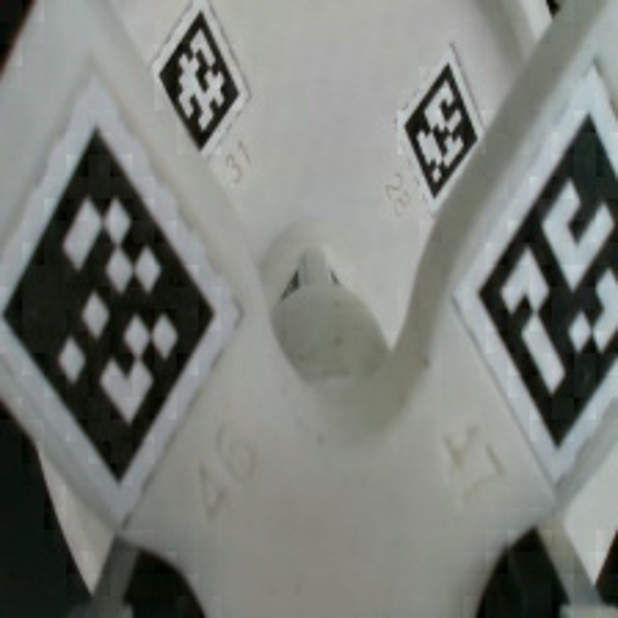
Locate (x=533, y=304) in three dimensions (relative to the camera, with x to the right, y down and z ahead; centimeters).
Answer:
(2.8, 0.0, 5.5)

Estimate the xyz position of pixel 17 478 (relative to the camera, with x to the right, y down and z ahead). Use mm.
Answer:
(-120, 40, 176)

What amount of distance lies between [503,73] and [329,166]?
63 mm

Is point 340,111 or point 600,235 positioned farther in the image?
point 340,111

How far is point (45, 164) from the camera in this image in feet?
0.154

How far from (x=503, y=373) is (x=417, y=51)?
110mm

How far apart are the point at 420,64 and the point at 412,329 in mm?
106

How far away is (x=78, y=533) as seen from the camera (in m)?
0.158

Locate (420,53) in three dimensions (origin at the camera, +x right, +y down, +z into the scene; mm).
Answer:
(37, -49, 151)

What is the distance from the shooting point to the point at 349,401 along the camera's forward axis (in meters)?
0.063

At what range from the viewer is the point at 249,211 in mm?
156

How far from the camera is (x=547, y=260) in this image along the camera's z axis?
0.054 meters

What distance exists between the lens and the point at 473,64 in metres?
0.152

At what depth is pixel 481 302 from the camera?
0.054m

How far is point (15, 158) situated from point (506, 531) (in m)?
0.065

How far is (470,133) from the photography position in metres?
0.156

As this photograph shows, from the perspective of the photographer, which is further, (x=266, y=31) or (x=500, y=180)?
(x=266, y=31)

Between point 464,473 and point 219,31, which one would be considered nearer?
point 464,473

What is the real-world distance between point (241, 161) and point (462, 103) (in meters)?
0.079

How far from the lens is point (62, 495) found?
15.6cm
